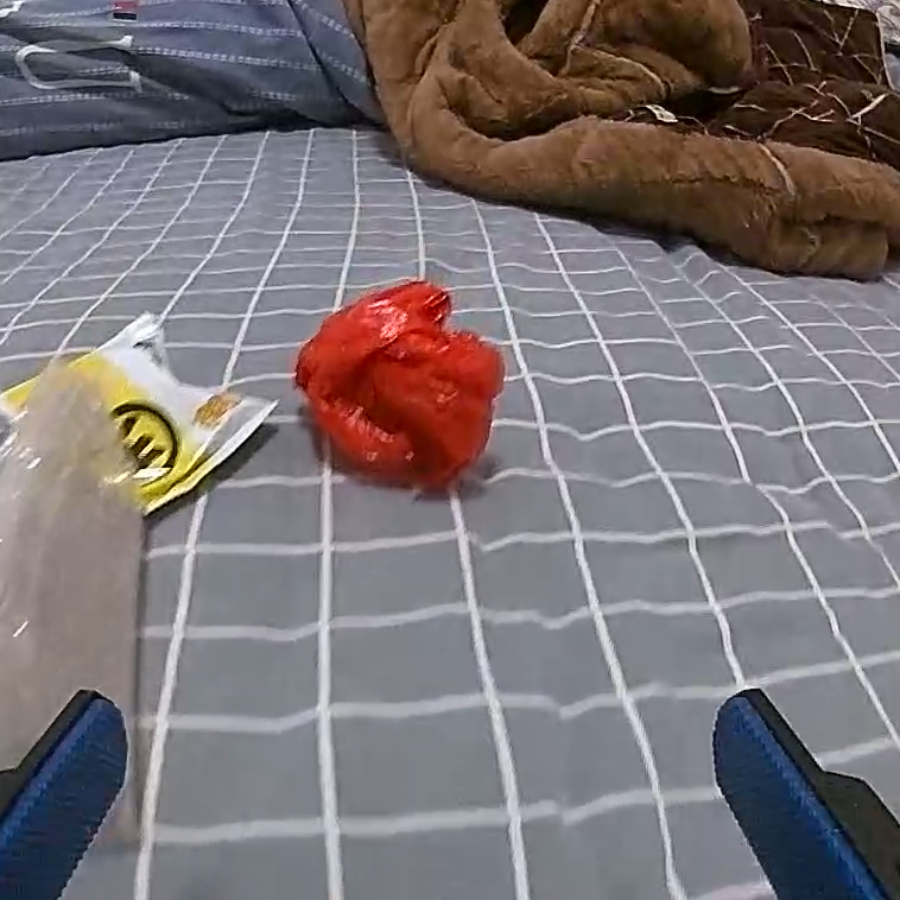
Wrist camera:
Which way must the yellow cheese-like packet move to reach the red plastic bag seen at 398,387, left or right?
Right.
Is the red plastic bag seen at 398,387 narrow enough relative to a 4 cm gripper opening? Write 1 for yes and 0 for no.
0
